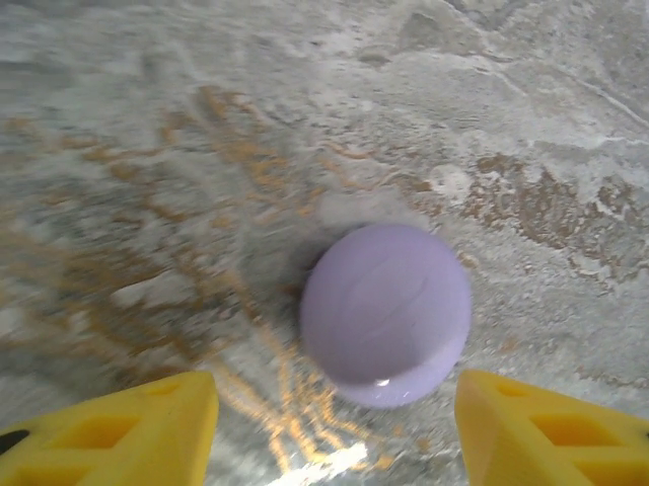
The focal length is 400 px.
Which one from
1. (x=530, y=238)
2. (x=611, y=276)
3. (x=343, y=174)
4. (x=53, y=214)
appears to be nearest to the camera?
(x=53, y=214)

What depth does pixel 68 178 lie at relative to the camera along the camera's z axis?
8.7 centimetres

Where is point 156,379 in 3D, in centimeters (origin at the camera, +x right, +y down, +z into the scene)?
(-4.1, 3.4, 9.8)

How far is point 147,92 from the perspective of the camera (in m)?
0.093

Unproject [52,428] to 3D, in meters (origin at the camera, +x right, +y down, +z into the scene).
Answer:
(-0.043, 0.029, 0.062)

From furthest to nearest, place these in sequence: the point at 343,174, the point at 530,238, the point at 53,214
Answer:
the point at 530,238 → the point at 343,174 → the point at 53,214

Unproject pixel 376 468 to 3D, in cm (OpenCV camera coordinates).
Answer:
(1.8, 7.4, 12.9)

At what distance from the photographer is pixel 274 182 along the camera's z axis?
0.108 metres

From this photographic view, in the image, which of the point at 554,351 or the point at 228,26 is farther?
the point at 554,351

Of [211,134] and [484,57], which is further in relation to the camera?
[484,57]

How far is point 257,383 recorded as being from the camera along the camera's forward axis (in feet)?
0.359

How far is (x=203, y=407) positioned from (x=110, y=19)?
0.088 metres

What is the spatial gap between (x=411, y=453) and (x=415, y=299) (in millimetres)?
66

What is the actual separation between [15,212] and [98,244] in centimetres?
1.7

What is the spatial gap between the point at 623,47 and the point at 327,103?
0.144 meters

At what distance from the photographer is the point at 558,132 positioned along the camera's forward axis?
154mm

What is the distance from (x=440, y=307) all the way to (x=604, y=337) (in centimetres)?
12.3

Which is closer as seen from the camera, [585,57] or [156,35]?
[156,35]

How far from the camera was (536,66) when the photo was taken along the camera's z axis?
0.481 ft

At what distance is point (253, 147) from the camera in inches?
4.11

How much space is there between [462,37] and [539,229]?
7.7 cm

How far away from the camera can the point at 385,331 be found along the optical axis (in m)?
0.100

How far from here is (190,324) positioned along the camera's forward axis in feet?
0.331
